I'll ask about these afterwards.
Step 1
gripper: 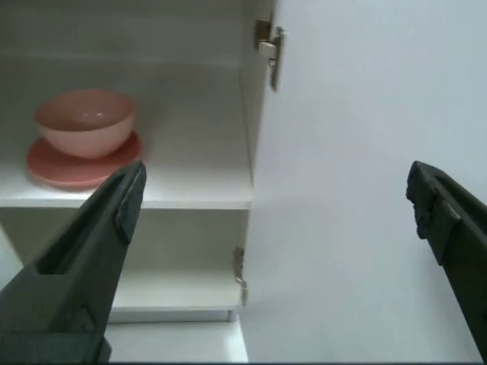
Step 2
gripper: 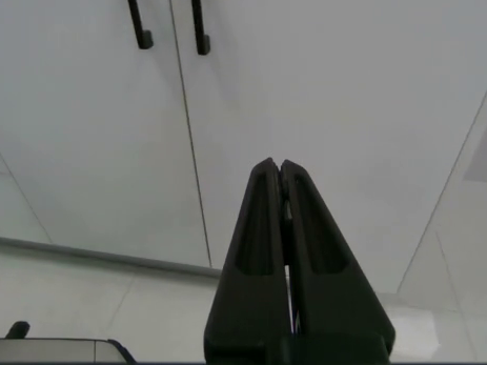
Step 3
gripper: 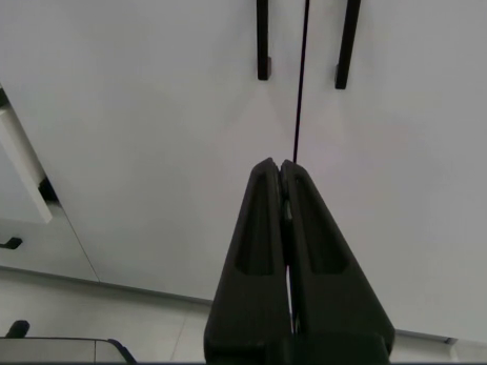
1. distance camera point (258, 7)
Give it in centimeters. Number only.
30.1
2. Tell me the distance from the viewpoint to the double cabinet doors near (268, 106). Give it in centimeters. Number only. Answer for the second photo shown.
48.0
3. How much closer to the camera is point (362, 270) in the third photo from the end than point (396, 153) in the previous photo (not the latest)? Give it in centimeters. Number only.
25.3
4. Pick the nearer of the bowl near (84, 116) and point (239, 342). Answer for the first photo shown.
bowl near (84, 116)
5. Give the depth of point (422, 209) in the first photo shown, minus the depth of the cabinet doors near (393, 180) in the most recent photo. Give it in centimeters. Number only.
-30.6
